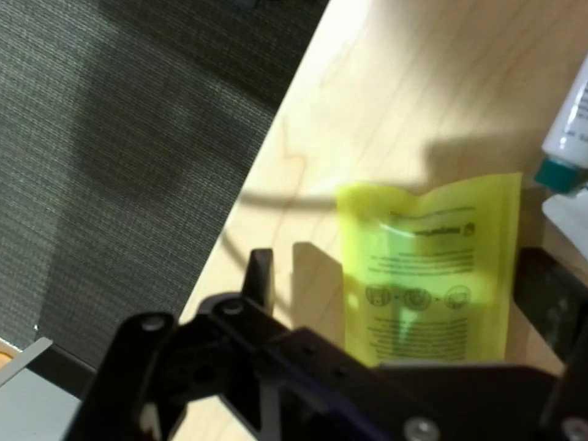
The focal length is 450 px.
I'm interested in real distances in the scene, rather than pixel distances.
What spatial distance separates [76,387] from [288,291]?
139.5 cm

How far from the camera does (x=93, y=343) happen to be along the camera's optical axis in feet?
4.43

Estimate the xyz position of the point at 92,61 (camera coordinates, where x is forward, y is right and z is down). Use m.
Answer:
(1.030, -0.452, -0.357)

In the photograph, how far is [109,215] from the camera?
1167 mm

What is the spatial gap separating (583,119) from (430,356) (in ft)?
0.31

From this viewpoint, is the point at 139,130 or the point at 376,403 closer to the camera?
the point at 376,403

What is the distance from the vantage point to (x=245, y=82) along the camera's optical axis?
0.96 m

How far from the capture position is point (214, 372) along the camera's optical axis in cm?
11.6

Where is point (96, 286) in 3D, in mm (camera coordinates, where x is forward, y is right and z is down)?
(1267, -545, 182)

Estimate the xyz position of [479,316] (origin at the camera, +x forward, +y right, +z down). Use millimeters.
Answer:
(159, 66, 35)

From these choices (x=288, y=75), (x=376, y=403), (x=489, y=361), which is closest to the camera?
(x=376, y=403)

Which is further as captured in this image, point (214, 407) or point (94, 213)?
point (94, 213)

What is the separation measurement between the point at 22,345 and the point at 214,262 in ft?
4.98

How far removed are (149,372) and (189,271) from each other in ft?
3.65

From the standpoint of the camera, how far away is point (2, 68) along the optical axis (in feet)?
3.58

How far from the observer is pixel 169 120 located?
1036mm

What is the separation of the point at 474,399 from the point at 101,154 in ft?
3.79

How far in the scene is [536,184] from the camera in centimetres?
14.7

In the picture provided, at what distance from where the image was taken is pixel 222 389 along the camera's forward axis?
11.7 cm

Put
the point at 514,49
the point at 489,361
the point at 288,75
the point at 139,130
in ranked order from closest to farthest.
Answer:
1. the point at 514,49
2. the point at 489,361
3. the point at 288,75
4. the point at 139,130

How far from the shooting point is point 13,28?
104.6cm

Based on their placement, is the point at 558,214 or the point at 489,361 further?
the point at 489,361

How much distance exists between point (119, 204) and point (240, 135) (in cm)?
37.8
